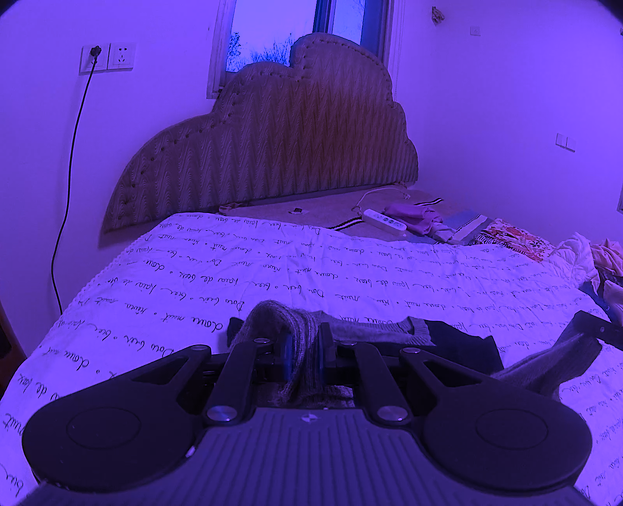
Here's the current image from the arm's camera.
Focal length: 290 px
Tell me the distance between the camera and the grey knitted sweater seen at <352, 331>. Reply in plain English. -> It's about 0.423 meters away.
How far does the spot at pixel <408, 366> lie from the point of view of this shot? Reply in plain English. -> 0.081 meters, roughly.
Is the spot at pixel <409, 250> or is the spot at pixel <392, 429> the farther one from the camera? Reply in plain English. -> the spot at pixel <409, 250>
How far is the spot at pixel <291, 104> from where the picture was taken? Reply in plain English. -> Approximately 1.015 meters.
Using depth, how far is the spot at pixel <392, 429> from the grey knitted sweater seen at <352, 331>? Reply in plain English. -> roughly 0.376 meters
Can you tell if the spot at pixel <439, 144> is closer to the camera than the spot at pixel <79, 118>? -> no
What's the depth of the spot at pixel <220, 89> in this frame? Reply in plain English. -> The camera is 0.844 meters from the spot at pixel <220, 89>.
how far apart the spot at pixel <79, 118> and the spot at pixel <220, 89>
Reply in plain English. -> I'd say 0.491 meters.
